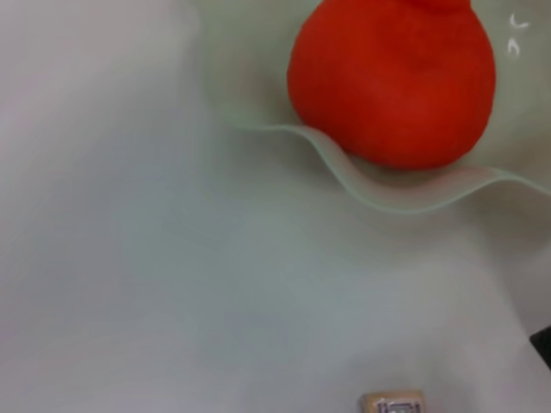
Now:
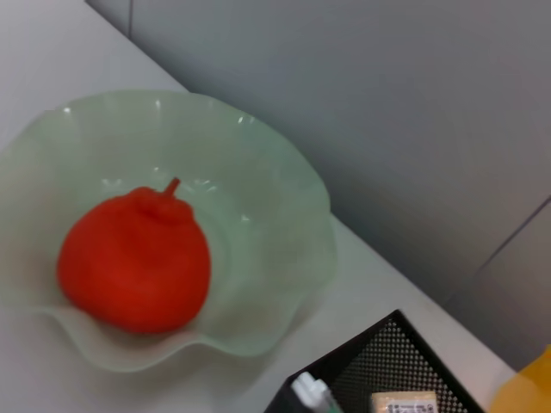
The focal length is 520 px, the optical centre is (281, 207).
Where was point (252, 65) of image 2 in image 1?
out of view
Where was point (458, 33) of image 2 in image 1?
out of view
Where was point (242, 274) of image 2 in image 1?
[520, 98]
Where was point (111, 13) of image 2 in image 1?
out of view
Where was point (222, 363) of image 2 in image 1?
[502, 215]
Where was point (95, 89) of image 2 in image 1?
out of view
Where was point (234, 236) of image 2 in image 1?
[504, 45]
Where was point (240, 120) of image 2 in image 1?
out of view
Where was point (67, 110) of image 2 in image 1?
out of view
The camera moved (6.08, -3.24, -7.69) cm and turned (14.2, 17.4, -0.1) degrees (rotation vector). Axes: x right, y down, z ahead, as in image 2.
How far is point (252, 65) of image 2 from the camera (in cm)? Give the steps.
Match in image 1: out of view, so can't triangulate
Depth by eye ≈ 45.0 cm
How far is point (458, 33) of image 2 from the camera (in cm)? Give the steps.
Match in image 1: out of view, so can't triangulate
Depth by eye ≈ 33.0 cm
